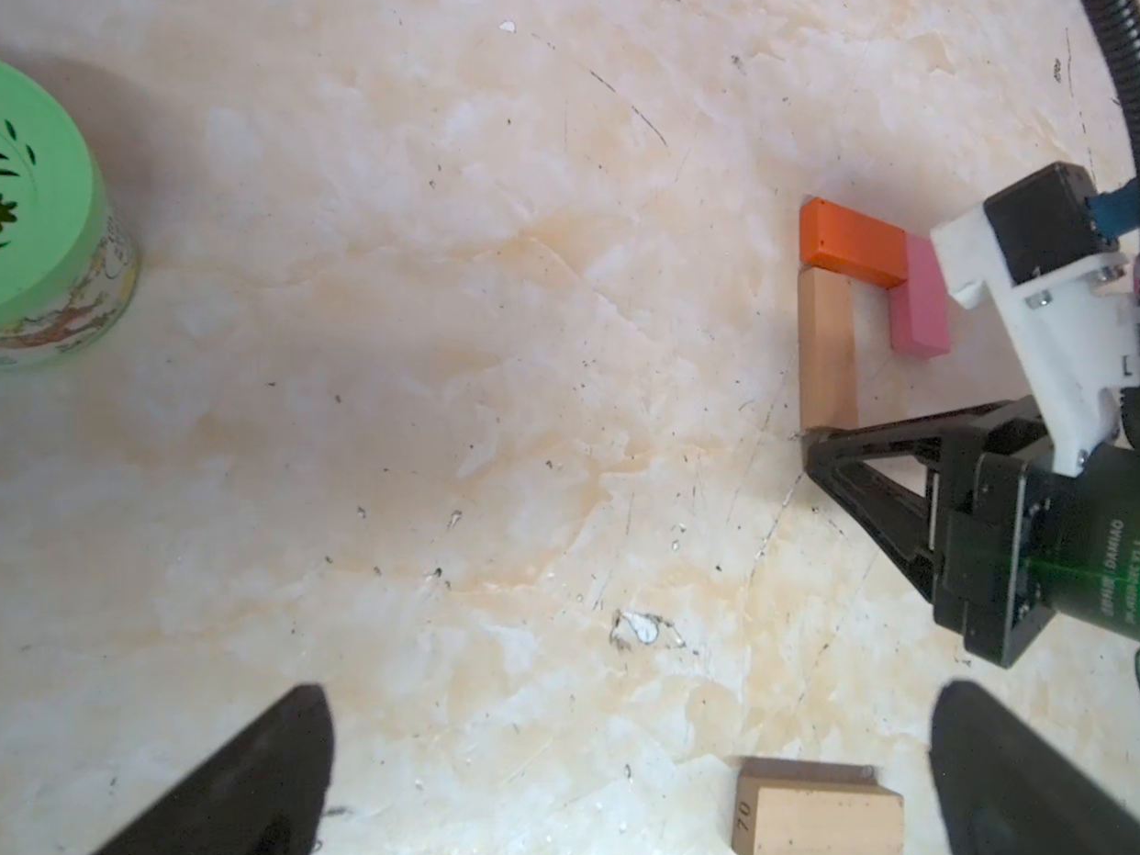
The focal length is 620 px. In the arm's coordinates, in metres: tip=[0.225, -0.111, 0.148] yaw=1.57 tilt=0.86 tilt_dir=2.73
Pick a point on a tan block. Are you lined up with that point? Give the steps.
Tan block: at (827, 347)
Spot straight below the gripper: (461, 639)
Error right in the image ≈ 0.162 m
Error up in the image ≈ 0.117 m
Image right, in the arm's axes = (cos(yaw), sin(yaw)) = (cos(1.57), sin(1.57)) = (0.001, 1.000)
Image up, in the arm's axes = (-sin(yaw), cos(yaw)) = (-1.000, 0.001)
Move = error right * image right + error up * image up = 0.162 * (0.001, 1.000) + 0.117 * (-1.000, 0.001) = (-0.117, 0.162) m
Goal = tip + move = (0.225, -0.111) + (-0.117, 0.162) = (0.108, 0.051) m
Distance to move = sqrt((-0.117)^2 + 0.162^2) = 0.200 m
Lined up (within 0.02 m)? 0.200 >= 0.02, so no
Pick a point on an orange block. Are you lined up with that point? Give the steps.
Orange block: at (854, 244)
Spot straight below the gripper: (461, 639)
Error right in the image ≈ 0.183 m
Error up in the image ≈ 0.171 m
Image right, in the arm's axes = (cos(yaw), sin(yaw)) = (cos(1.57), sin(1.57)) = (0.001, 1.000)
Image up, in the arm's axes = (-sin(yaw), cos(yaw)) = (-1.000, 0.001)
Move = error right * image right + error up * image up = 0.183 * (0.001, 1.000) + 0.171 * (-1.000, 0.001) = (-0.171, 0.183) m
Goal = tip + move = (0.225, -0.111) + (-0.171, 0.183) = (0.054, 0.072) m
Distance to move = sqrt((-0.171)^2 + 0.183^2) = 0.250 m
Lined up (within 0.02 m)? 0.250 >= 0.02, so no
